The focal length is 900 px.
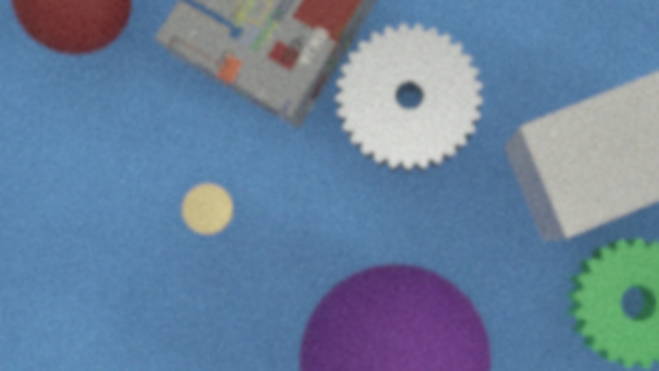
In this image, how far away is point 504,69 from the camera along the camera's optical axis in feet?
1.165

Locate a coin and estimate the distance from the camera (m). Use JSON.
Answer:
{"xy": [206, 209], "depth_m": 0.357}

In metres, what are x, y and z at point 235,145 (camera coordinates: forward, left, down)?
(0.361, 0.037, -0.016)

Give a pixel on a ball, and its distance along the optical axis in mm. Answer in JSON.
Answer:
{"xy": [395, 360], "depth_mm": 282}

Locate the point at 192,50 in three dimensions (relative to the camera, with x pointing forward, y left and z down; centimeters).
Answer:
(33.5, 4.9, -4.9)

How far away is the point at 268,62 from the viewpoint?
0.333 meters

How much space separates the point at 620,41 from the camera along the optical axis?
0.352m

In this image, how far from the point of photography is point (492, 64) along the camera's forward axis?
0.356 meters

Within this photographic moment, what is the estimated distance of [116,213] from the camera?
1.188ft

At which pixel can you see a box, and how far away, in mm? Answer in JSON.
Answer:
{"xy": [272, 10], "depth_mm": 334}

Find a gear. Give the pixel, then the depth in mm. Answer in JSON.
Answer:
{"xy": [409, 74], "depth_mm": 336}

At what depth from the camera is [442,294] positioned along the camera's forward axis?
0.976 ft

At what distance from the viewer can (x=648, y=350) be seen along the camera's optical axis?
1.059 ft

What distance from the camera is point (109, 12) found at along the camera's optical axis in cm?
33.8

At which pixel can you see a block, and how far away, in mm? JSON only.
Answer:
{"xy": [612, 154], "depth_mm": 299}
